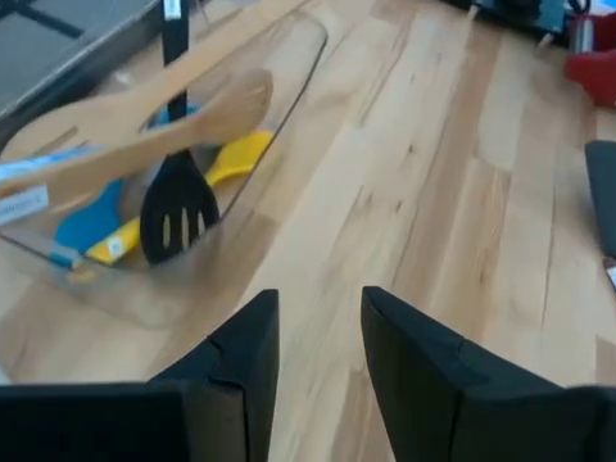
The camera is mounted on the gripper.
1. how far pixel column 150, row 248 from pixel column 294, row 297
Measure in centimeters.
about 10.8 cm
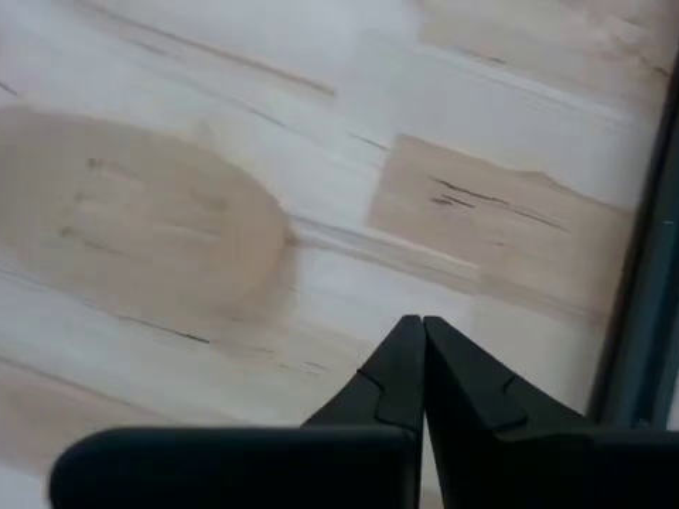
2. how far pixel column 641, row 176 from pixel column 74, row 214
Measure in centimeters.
about 23.9 cm
